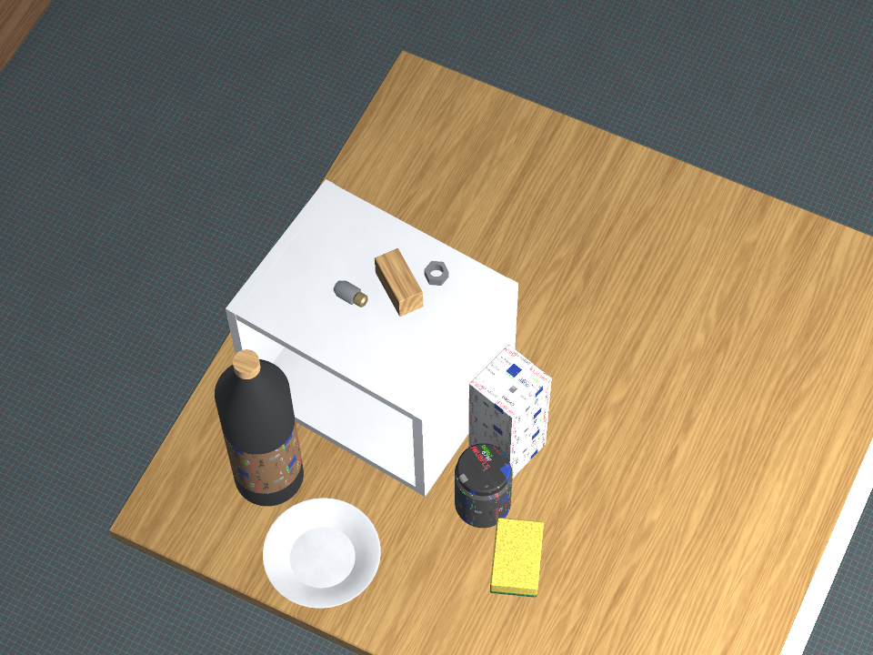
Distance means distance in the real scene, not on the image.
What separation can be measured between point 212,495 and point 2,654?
0.72 meters

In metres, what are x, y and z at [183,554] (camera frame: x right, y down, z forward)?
(-0.314, 0.281, 2.490)

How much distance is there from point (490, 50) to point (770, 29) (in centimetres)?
50.6

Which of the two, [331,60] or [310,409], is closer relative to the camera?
[310,409]

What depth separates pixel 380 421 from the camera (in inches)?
100.71

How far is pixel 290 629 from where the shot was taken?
3.08 meters

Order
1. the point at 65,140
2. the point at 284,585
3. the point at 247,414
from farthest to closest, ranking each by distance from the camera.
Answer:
the point at 65,140 → the point at 284,585 → the point at 247,414

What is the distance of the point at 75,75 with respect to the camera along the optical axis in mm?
3579

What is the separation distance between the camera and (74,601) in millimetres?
3108

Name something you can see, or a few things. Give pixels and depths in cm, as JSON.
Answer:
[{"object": "nut", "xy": [433, 267], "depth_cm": 241.7}, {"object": "bottle", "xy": [259, 429], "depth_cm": 232.5}]

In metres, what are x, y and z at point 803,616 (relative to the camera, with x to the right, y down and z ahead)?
(0.379, 0.298, 2.072)

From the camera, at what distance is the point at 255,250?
3.40m

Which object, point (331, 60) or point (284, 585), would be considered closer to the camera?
point (284, 585)

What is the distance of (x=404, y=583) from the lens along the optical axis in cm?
246.9

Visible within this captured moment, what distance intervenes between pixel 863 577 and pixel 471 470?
3.139 ft

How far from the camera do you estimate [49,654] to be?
306.8 cm

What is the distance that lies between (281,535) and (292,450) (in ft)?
0.41

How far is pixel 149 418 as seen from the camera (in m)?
3.26
